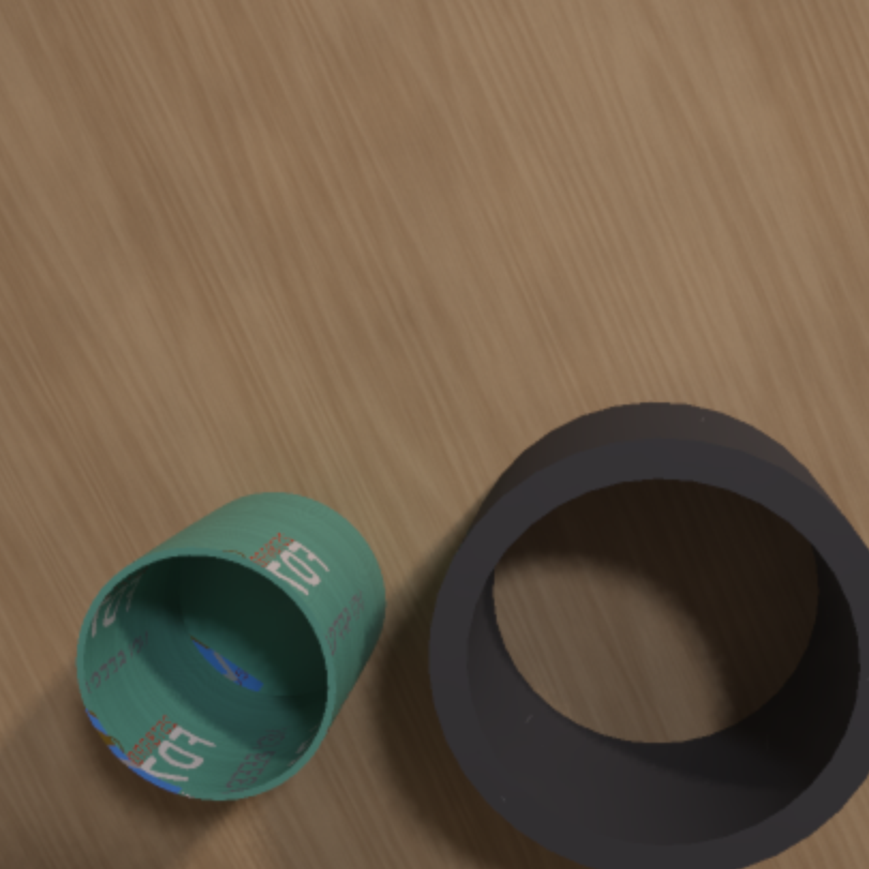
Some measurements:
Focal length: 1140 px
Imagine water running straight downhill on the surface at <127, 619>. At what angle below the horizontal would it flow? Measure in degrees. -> 90
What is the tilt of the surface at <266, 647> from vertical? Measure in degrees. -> 90
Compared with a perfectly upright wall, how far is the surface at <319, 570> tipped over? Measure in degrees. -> 0
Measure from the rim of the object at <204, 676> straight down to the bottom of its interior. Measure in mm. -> 50
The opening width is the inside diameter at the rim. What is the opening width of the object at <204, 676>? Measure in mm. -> 51
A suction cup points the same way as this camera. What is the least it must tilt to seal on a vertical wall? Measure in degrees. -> 77
